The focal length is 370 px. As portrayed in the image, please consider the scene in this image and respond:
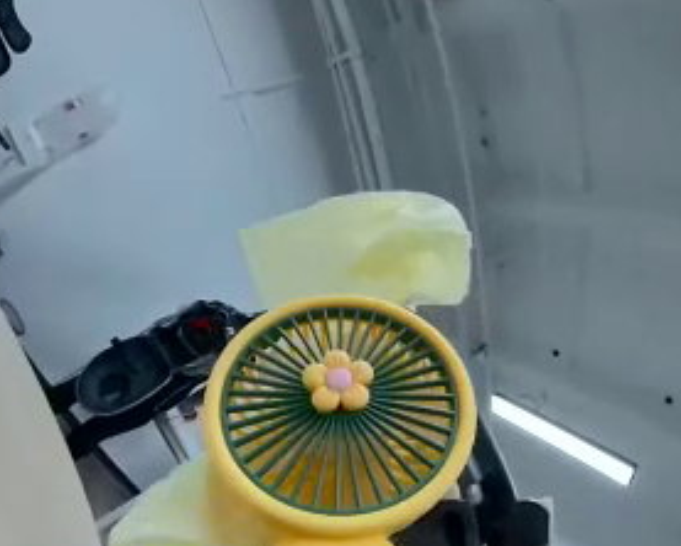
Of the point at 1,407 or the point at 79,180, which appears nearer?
the point at 1,407

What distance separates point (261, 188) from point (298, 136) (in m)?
0.536

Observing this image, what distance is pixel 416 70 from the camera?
2968 millimetres

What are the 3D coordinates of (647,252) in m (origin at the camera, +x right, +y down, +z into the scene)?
(2.189, -0.273, 2.332)

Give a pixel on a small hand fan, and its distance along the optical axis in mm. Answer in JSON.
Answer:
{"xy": [335, 470], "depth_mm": 86}

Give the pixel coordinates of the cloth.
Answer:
(352, 249)

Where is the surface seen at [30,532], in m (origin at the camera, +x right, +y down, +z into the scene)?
(-0.360, 0.270, 0.275)

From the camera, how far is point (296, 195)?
3168mm

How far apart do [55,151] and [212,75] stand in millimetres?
1214

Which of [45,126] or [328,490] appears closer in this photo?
[328,490]

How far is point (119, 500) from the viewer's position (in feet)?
7.629

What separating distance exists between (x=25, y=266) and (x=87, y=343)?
26.59 inches

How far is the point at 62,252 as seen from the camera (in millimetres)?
2189

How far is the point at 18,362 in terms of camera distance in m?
0.520

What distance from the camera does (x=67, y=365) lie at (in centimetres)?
224.3

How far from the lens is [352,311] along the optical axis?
4.34 inches

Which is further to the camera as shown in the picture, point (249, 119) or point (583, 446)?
point (249, 119)

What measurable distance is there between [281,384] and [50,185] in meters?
2.805

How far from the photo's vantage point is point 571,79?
2377 mm
